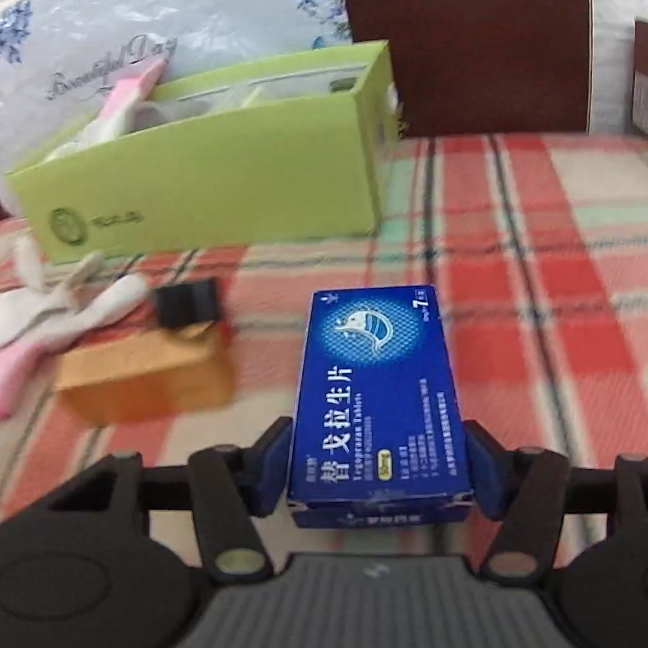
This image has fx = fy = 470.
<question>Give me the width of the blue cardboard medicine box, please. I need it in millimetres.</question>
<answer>47 millimeters</answer>
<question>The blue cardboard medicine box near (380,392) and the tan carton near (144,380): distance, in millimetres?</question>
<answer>106 millimeters</answer>
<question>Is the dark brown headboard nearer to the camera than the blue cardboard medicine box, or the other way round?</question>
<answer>the blue cardboard medicine box</answer>
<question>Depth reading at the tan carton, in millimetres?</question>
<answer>176 millimeters</answer>
